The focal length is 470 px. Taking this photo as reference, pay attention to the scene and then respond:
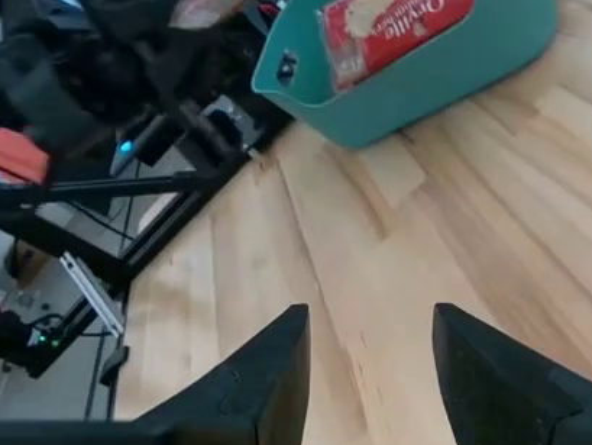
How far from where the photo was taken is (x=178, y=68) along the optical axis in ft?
1.064

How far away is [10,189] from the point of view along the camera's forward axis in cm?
67.2

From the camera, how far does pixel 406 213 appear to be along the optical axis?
1.277 ft

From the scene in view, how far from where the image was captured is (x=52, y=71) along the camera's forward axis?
29.4 cm

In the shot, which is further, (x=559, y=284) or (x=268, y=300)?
(x=268, y=300)

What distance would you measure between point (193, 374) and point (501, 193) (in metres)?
0.352

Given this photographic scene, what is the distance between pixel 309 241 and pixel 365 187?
0.078 metres

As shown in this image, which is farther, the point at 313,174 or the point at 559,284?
the point at 313,174

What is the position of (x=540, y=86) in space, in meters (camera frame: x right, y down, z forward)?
(0.192, -0.107, 0.356)

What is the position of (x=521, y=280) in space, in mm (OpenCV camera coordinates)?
(141, 36, 280)

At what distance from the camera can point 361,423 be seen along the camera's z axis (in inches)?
12.15

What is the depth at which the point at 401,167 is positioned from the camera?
42.8 cm

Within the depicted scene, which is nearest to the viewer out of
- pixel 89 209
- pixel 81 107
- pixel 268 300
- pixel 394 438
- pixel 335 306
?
pixel 394 438

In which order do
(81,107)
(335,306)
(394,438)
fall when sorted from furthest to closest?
(335,306), (81,107), (394,438)

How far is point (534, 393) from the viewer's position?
60 millimetres

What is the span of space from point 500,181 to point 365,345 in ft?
0.514

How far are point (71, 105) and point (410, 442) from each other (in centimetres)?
29.0

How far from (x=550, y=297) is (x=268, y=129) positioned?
1.566 ft

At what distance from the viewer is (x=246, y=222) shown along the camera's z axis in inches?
23.42

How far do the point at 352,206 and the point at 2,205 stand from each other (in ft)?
1.666

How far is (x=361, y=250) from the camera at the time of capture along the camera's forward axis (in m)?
0.407

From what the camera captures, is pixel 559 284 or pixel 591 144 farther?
pixel 591 144

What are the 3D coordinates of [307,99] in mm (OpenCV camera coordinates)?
(14, -132, 511)
